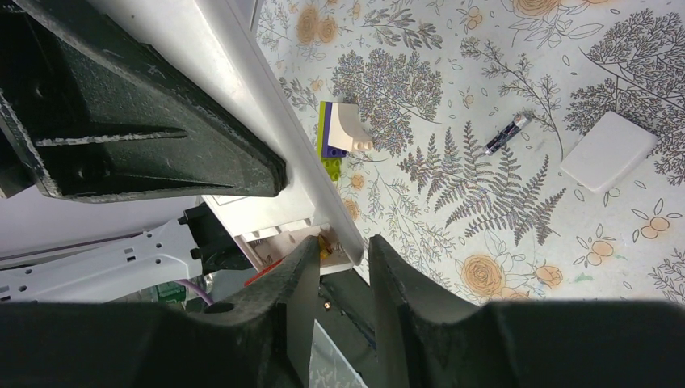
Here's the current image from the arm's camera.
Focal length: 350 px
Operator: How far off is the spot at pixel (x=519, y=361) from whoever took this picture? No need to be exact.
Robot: approx. 0.03 metres
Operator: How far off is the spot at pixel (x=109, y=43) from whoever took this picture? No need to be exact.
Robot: approx. 0.10 metres
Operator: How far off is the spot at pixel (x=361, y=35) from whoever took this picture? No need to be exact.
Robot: approx. 0.39 metres
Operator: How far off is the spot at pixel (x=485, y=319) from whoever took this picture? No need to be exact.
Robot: approx. 0.03 metres
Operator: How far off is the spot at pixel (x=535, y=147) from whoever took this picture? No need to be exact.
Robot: approx. 0.27 metres
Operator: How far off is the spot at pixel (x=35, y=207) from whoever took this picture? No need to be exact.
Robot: approx. 0.58 metres
